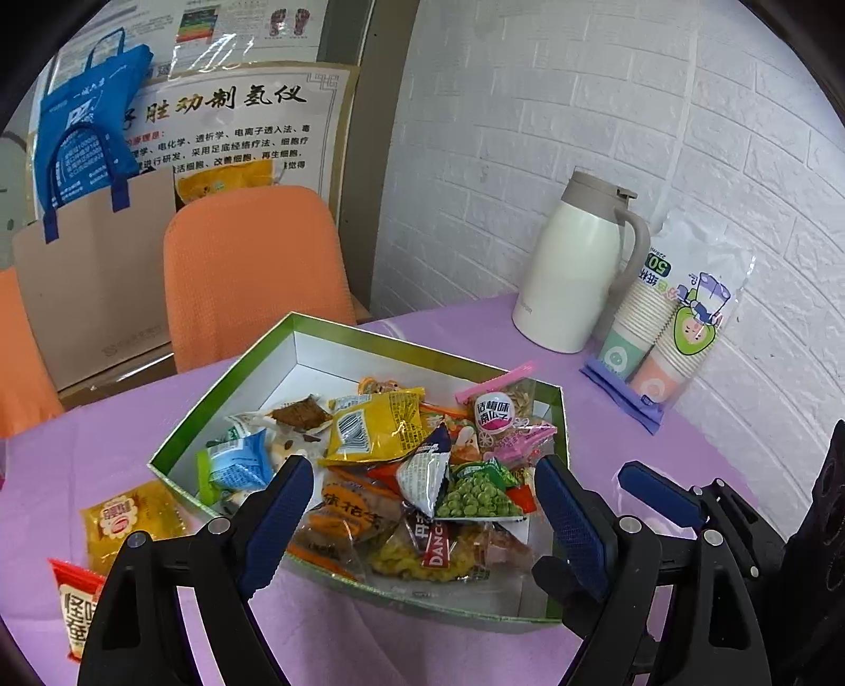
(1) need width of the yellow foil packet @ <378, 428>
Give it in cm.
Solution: Probably around 7.1 centimetres.
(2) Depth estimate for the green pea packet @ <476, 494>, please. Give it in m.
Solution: Somewhere near 0.193 metres.
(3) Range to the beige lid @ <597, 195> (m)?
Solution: Around 0.321 metres.
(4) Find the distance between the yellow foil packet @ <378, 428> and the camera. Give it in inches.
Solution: It's roughly 9.0 inches from the lens.
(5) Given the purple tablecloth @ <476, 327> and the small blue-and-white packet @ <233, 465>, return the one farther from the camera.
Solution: That would be the purple tablecloth.
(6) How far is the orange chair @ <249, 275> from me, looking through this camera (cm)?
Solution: Looks like 51.2 centimetres.
